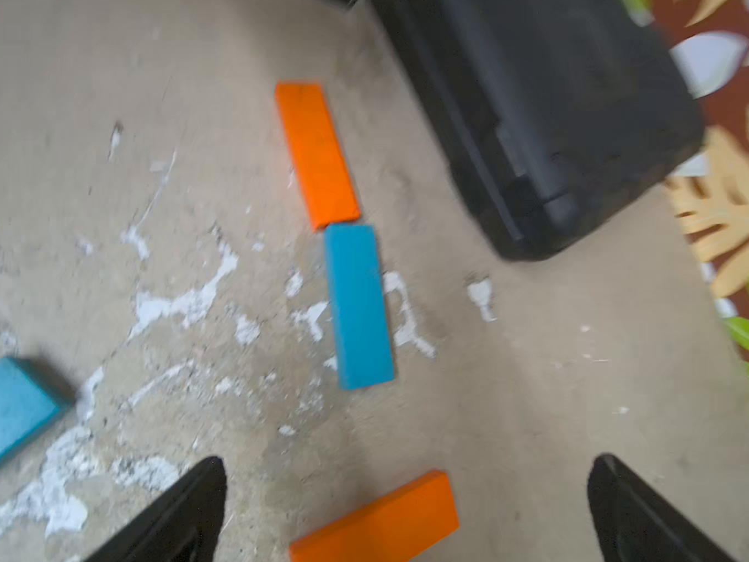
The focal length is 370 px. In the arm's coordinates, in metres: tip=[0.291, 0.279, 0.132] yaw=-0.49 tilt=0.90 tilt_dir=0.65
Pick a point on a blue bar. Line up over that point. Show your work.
Blue bar: at (357, 308)
Where the gripper would land: (300, 436)
Error right in the picture ≈ 0.022 m
Error up in the picture ≈ 0.064 m
Picture right, in the arm's axes = (cos(yaw), sin(yaw)) = (cos(-0.49), sin(-0.49)) = (0.882, -0.471)
Picture up, in the arm's axes = (-sin(yaw), cos(yaw)) = (0.471, 0.882)
Move = error right × picture right + error up × picture up = 0.022 × (0.882, -0.471) + 0.064 × (0.471, 0.882) = (0.050, 0.046) m
New position = tip + move = (0.291, 0.279) + (0.050, 0.046) = (0.341, 0.325) m
Distance to move = √(0.050² + 0.046²) = 0.068 m
Lined up before the move (within 0.02 m)? 0.068 ≥ 0.02, so no
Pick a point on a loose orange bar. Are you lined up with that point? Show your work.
Loose orange bar: at (375, 531)
Where the gripper would land: (300, 436)
Error right in the picture ≈ 0.040 m
Error up in the picture ≈ -0.042 m
Picture right, in the arm's axes = (cos(yaw), sin(yaw)) = (cos(-0.49), sin(-0.49)) = (0.882, -0.471)
Picture up, in the arm's axes = (-sin(yaw), cos(yaw)) = (0.471, 0.882)
Move = error right × picture right + error up × picture up = 0.040 × (0.882, -0.471) + (-0.042) × (0.471, 0.882) = (0.015, -0.056) m
New position = tip + move = (0.291, 0.279) + (0.015, -0.056) = (0.306, 0.223) m
Distance to move = √(0.015² + (-0.056)²) = 0.058 m
Lined up (within 0.02 m)? 0.058 ≥ 0.02, so no
